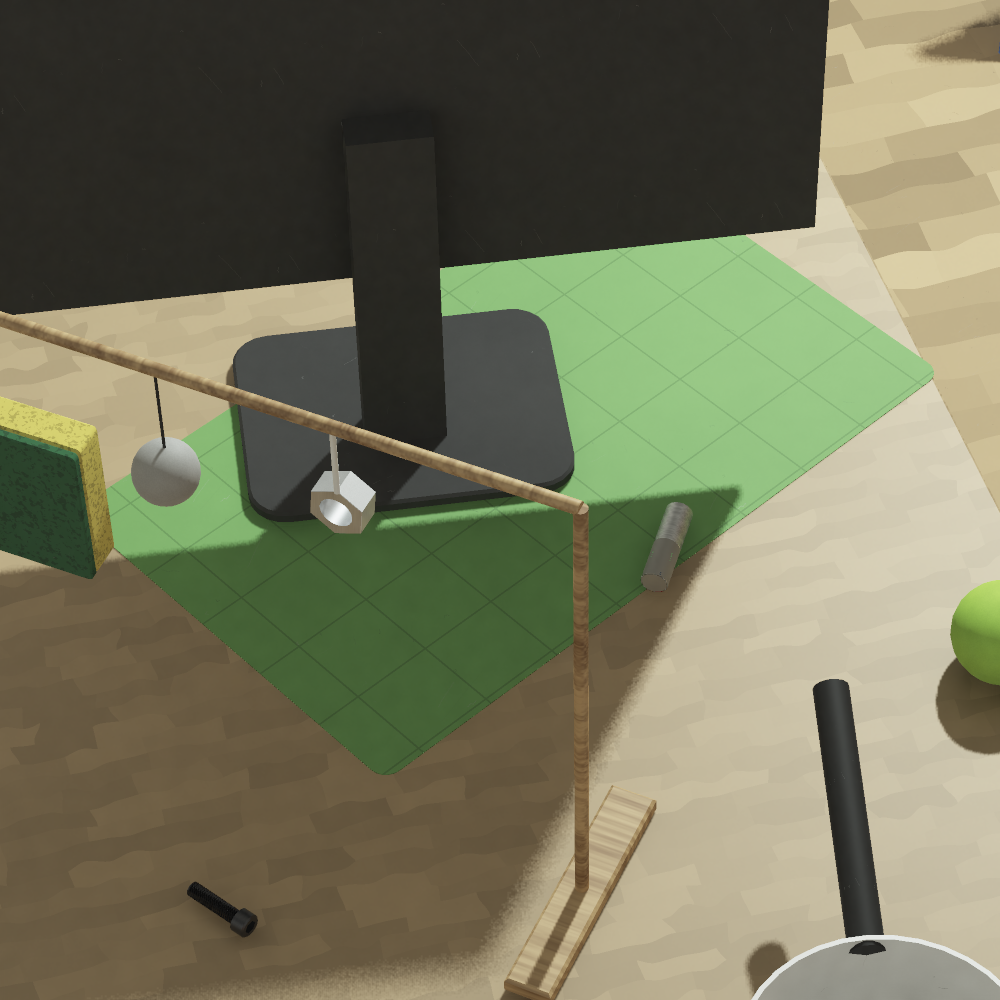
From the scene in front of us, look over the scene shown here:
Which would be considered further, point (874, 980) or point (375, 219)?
point (375, 219)

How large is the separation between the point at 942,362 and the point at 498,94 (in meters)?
1.328

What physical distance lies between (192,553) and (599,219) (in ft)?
1.137

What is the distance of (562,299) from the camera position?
8.244 feet

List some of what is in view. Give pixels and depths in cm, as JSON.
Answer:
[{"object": "ball", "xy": [165, 472], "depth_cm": 202.3}, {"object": "monitor", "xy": [391, 189], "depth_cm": 224.1}]

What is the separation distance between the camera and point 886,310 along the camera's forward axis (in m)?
2.500

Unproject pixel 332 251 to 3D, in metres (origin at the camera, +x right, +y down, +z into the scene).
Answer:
(-0.108, -0.160, 2.309)

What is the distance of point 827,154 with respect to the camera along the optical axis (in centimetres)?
368.4

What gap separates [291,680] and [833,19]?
173.5cm

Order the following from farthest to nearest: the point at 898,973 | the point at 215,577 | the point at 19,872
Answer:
the point at 215,577 → the point at 19,872 → the point at 898,973

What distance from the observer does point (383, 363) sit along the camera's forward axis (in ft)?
7.722

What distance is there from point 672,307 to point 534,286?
99 millimetres

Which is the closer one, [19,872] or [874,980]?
[874,980]

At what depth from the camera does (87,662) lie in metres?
2.299

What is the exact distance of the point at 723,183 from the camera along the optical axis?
2313 millimetres

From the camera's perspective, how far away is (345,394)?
8.008 ft

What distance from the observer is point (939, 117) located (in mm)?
3719

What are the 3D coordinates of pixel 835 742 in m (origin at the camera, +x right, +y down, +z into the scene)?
(0.196, 0.142, 2.095)
